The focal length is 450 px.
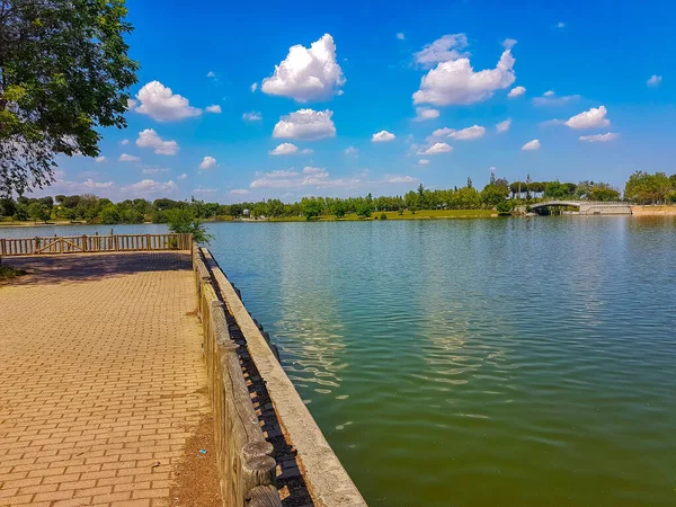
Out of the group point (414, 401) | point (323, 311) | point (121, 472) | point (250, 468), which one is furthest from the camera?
point (323, 311)

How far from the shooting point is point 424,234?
61594 millimetres

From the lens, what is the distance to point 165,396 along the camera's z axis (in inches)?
256

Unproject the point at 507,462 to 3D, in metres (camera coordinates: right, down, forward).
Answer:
(2.38, 2.93, 6.34)

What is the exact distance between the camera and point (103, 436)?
17.2 ft

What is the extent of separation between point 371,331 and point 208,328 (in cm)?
682

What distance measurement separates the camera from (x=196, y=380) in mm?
7184

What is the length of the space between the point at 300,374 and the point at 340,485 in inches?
265

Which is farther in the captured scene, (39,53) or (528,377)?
(39,53)

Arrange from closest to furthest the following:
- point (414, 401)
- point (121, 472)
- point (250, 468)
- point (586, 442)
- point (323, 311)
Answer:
point (250, 468), point (121, 472), point (586, 442), point (414, 401), point (323, 311)

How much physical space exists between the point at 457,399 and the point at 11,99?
1635 cm

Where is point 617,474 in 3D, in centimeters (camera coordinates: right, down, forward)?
(376, 297, 607)

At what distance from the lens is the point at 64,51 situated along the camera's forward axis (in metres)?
17.0

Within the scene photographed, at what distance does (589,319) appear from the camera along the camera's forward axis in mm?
13984

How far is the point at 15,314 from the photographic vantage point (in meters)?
12.0

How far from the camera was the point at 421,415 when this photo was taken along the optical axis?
25.6 feet

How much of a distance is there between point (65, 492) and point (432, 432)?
5.09 m

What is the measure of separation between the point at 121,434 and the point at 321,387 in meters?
4.50

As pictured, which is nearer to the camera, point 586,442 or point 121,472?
point 121,472

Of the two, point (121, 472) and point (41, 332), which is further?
point (41, 332)

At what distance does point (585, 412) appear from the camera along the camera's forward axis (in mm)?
7781

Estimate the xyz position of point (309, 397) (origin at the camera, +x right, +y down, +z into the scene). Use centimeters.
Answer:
(-55, 276, 868)

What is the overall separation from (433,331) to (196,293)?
7.57 m
